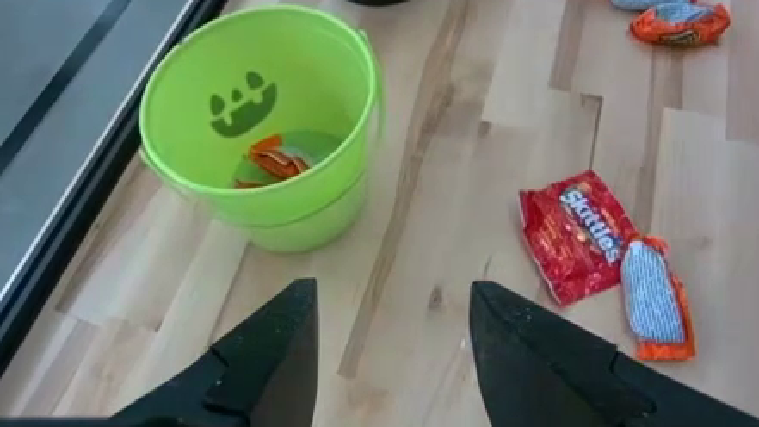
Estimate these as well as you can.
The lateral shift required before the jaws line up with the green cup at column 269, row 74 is 6.8 cm to the left.
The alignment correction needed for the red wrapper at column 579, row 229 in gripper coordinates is 14.8 cm to the right and 8.9 cm down.
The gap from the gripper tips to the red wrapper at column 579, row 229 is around 30.9 cm.
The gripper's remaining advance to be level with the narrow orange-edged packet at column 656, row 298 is 20.3 cm.
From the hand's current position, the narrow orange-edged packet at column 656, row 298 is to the right.
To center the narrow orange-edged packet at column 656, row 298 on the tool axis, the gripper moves 17.9 cm to the right and 11.3 cm down.
